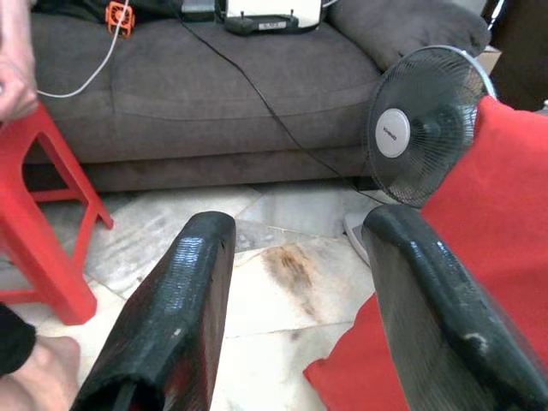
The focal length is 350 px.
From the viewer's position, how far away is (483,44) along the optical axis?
81.9 centimetres

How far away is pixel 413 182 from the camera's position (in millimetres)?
747

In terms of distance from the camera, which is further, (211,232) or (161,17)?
(161,17)

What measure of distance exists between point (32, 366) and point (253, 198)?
68.6cm

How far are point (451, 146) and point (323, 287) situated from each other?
446 millimetres

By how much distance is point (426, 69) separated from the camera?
2.197ft

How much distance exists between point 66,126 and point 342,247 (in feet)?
2.451

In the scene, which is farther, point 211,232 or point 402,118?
point 402,118

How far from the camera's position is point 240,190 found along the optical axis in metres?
1.095

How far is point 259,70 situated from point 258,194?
1.298 ft

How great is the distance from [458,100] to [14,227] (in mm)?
825

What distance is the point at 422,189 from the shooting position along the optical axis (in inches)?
29.37

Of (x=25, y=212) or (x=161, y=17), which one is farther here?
(x=161, y=17)

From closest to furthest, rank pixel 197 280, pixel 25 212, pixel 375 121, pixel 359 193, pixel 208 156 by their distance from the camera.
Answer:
pixel 197 280
pixel 25 212
pixel 375 121
pixel 208 156
pixel 359 193

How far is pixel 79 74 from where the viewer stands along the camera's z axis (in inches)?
29.83

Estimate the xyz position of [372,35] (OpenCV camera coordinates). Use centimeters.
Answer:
(24.4, -43.9, 87.6)

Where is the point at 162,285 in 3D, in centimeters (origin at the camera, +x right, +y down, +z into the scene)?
(-2.1, 1.4, 6.3)

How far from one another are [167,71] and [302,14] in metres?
0.424

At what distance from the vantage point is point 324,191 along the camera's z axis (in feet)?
3.696

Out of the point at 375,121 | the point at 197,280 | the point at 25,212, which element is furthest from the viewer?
the point at 375,121

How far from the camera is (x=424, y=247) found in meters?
0.074

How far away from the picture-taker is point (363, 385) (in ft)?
1.717

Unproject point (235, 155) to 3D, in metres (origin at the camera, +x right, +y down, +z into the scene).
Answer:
(-0.111, -0.138, 0.923)
